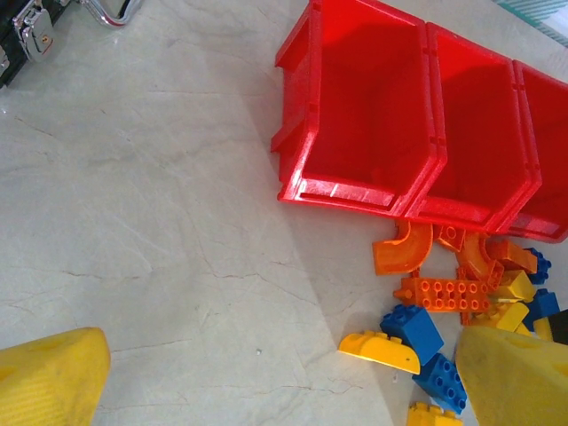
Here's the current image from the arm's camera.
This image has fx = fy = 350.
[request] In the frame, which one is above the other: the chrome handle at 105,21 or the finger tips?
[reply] The chrome handle at 105,21
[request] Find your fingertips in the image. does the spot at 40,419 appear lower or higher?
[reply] Lower
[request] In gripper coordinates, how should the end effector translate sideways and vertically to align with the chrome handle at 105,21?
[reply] 0.136 meters to the left and 0.089 meters up
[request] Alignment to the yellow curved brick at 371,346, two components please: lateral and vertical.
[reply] 0.074 meters to the right and 0.146 meters down
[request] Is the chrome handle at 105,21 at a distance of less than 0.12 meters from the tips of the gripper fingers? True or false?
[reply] False
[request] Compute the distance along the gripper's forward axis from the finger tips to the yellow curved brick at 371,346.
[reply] 0.136 meters
